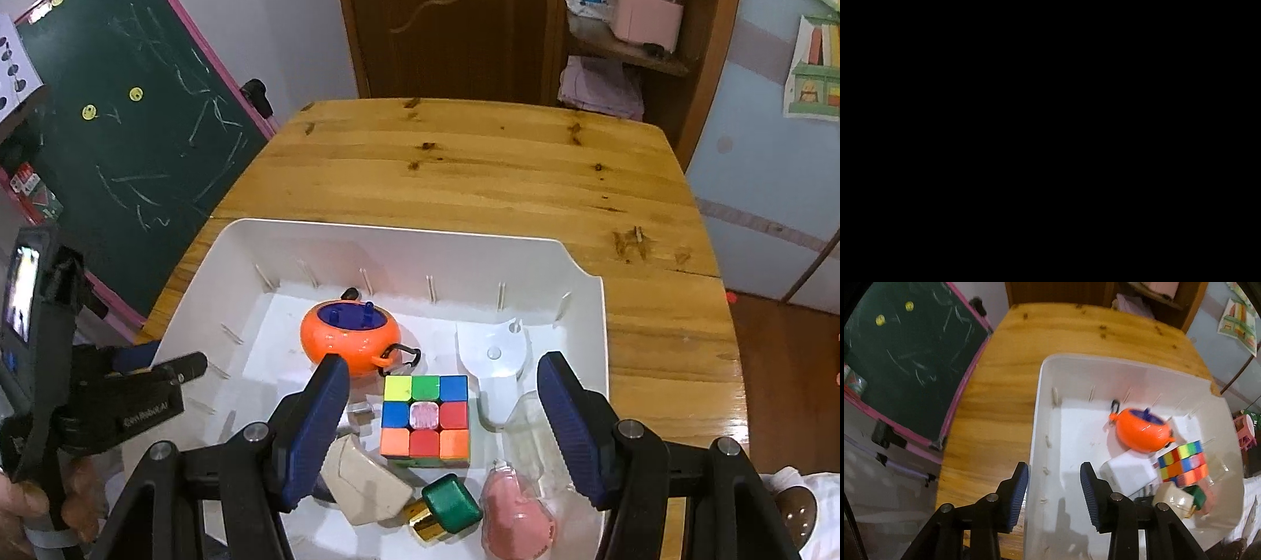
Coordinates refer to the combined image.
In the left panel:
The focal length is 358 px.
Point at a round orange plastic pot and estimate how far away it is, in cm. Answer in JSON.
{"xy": [350, 334], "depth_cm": 23.4}
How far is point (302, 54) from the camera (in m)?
1.084
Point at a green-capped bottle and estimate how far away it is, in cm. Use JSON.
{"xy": [448, 505], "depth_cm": 18.2}
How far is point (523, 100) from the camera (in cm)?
139.1
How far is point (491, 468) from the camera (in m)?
0.228
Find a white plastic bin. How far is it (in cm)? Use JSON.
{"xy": [582, 320], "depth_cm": 24.3}
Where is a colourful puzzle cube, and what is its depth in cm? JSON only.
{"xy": [427, 419], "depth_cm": 20.3}
